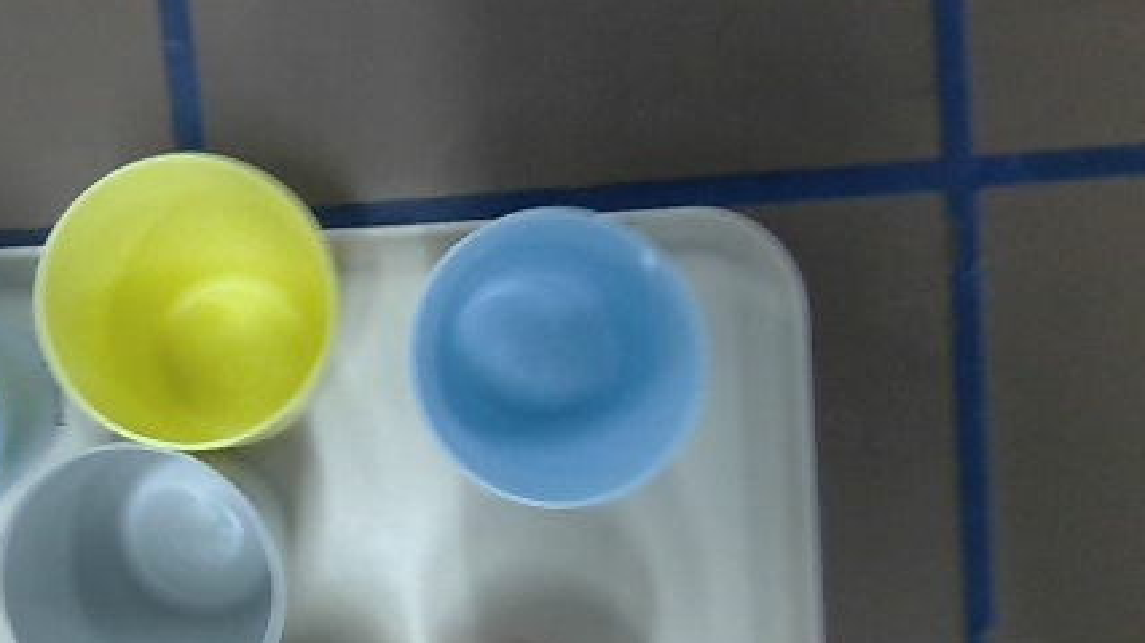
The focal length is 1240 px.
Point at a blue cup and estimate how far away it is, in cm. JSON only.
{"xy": [556, 344], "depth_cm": 37.8}
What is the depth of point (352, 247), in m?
0.390
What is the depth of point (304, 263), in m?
0.346
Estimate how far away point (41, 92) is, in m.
0.394
